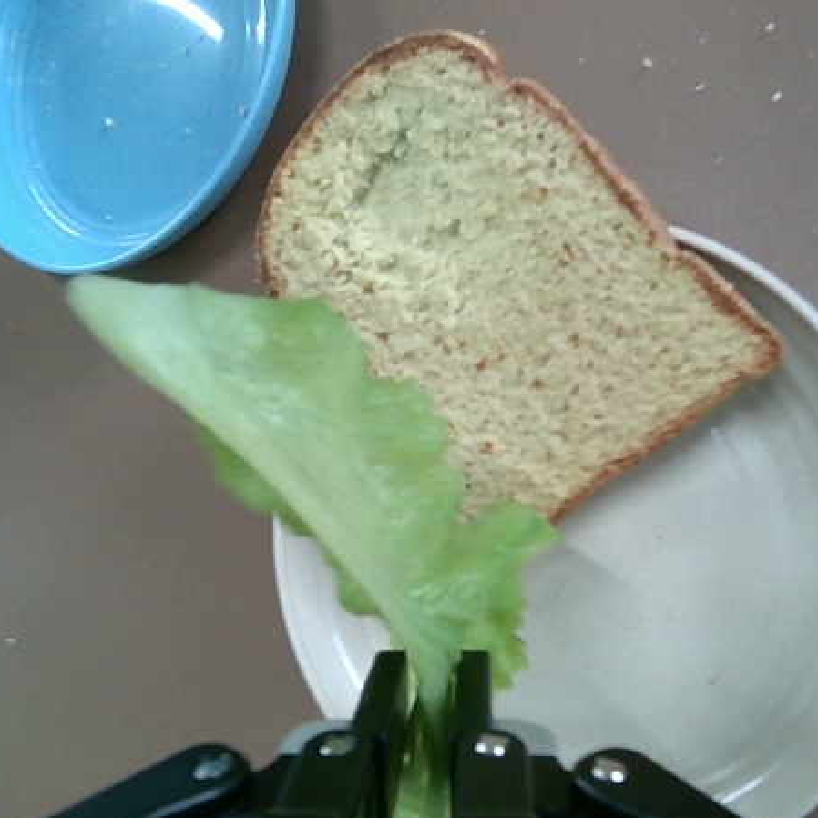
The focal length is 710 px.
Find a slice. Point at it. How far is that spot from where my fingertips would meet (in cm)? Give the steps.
Where the fingertips would meet: at (435, 697), depth ≈ 16.4 cm
Slice: at (503, 272), depth ≈ 20.2 cm
Ahead = object depth − fingertip depth = 20.2 − 16.4 = 3.8 cm
Right of the fingertips ≈ 1.7 cm
Down from the fingertips ≈ -10.8 cm
Distance = √(ahead² + right² + down²) = √(3.8² + 1.7² + (-10.8)²) = 11.6 cm
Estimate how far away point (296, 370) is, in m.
0.129
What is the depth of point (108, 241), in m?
0.306
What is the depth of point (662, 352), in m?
0.191
